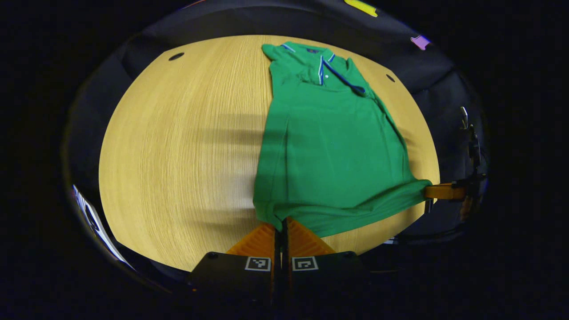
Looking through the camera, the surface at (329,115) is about 11.7 inches away.
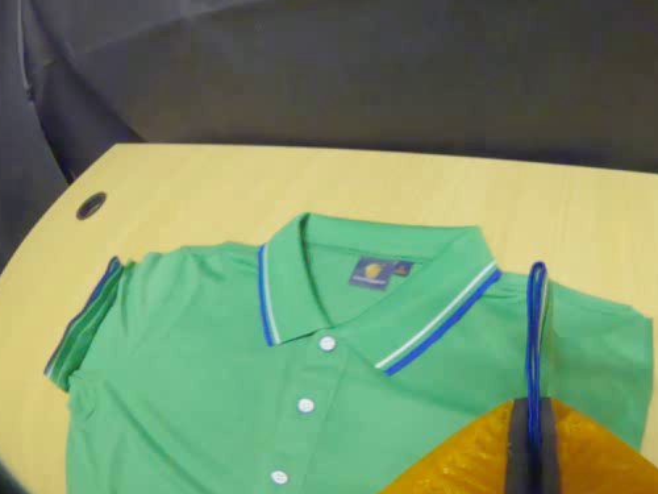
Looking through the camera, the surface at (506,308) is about 9.6 inches away.
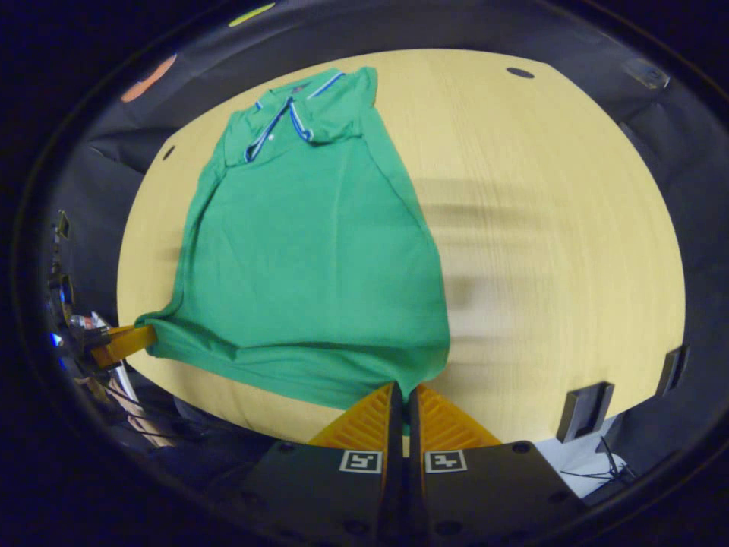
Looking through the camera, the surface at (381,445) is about 2.9 inches away.
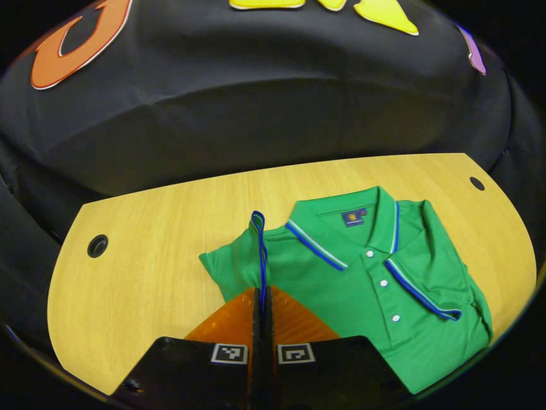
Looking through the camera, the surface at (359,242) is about 9.4 inches away.
